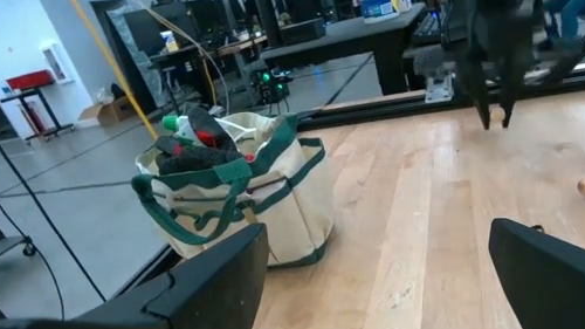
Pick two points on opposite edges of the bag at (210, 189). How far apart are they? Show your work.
Actual size: about 18.4 cm
Edge pixels: (133, 189), (331, 189)
Size in pixels = 331 - 133 = 198 px
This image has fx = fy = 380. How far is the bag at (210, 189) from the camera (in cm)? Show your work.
Depth = focal length * actual size / size in pixels = 380 * 18.4 / 198 = 35.3 cm
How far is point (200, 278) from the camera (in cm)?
7.2
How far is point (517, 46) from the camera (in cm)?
39.5
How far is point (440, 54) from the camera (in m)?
0.427
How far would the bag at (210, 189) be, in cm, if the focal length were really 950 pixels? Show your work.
Depth = focal length * actual size / size in pixels = 950 * 18.4 / 198 = 88.3 cm
